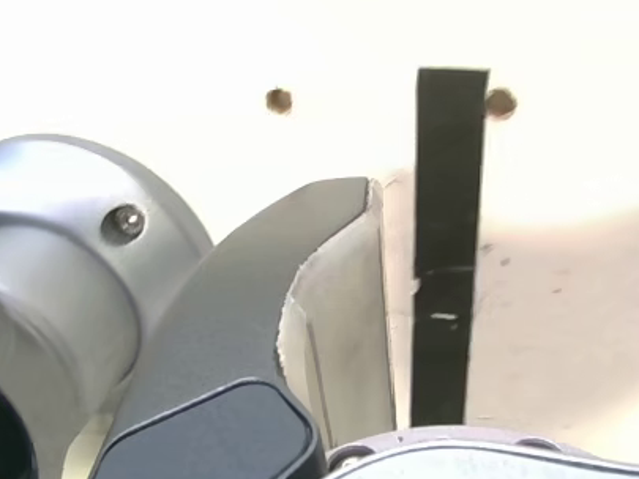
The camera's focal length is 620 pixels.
(1) What's the 3D distance point [377, 120] to point [494, 216]? Round it.
Solution: 2 in
(2) Can you tell if point [377, 120] is more than 16 in away from the camera? (Y/N)
Solution: N
(3) Work out how far point [494, 216] is from the camera's viewpoint. Round it.
Solution: 7 in
